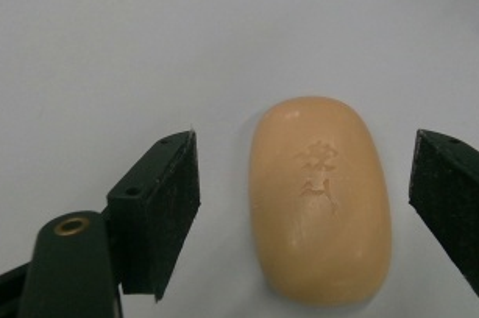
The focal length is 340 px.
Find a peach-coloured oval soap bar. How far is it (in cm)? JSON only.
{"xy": [320, 198], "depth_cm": 13.5}
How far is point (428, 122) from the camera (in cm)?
17.8
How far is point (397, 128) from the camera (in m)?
0.176
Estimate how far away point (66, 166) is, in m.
0.170
